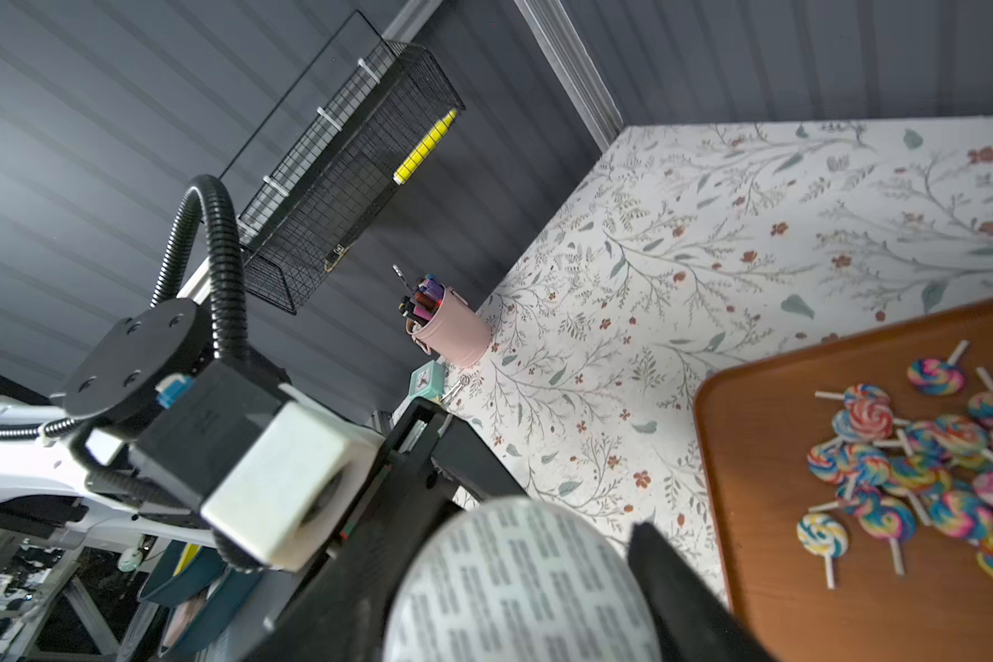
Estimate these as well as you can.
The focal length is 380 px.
* **planar TCP move to the brown tray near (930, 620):** Right: 0.24 m / down: 0.15 m.
* **viewer distance to the brown tray:** 0.22 m.
